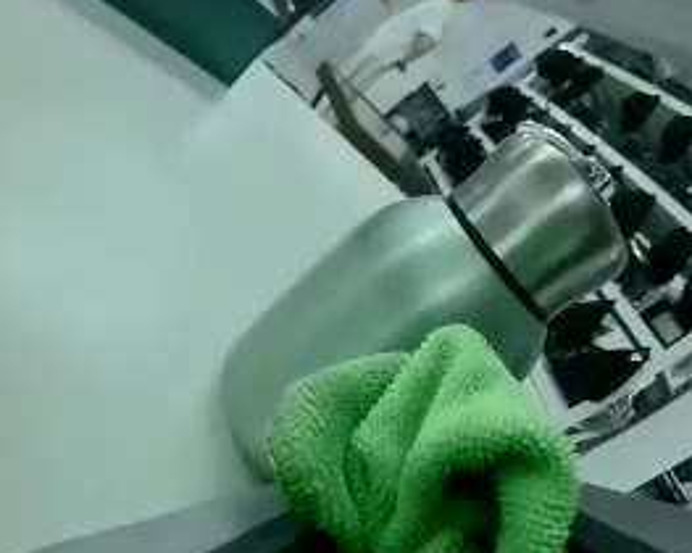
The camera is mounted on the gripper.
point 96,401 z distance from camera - 0.107 m
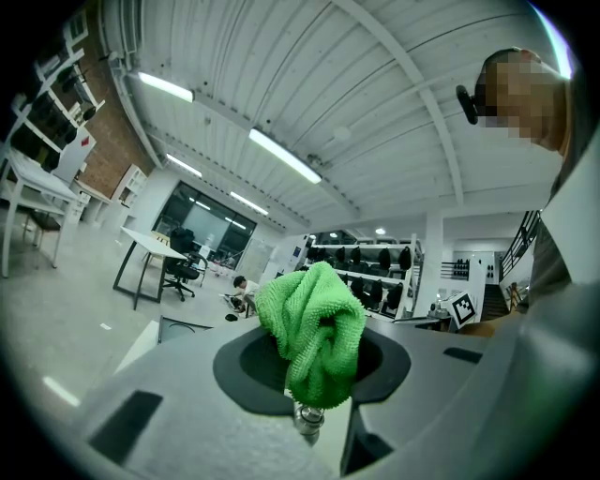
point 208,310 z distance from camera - 1.949 m
